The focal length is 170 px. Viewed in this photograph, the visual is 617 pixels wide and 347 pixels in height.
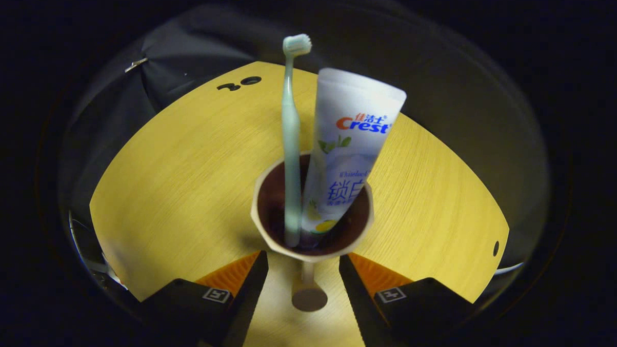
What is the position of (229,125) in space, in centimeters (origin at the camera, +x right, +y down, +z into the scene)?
(-14.1, -10.0, 26.1)

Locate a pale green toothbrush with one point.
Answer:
(291, 146)

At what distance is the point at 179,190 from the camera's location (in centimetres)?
19.4

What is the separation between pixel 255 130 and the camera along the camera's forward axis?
258mm

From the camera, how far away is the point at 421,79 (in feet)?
0.68

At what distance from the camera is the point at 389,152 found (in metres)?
0.26

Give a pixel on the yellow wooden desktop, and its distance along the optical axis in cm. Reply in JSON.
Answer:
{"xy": [179, 187], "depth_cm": 19.6}

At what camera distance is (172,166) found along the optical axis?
0.696ft

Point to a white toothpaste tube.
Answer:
(353, 131)

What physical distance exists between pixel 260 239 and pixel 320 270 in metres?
0.08

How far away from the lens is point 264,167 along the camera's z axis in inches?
8.85

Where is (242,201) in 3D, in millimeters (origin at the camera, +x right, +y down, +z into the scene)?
(-85, 41, 198)

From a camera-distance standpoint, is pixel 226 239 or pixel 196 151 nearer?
pixel 226 239

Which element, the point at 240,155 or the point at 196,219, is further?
the point at 240,155

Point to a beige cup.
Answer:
(261,218)

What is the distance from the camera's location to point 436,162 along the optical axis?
0.26 meters

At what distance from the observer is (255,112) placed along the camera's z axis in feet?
0.92

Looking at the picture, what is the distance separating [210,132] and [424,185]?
15.53 inches

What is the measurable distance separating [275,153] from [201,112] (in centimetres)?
22.1

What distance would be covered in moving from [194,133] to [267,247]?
264 millimetres

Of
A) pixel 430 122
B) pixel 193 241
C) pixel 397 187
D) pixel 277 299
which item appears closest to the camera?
pixel 277 299
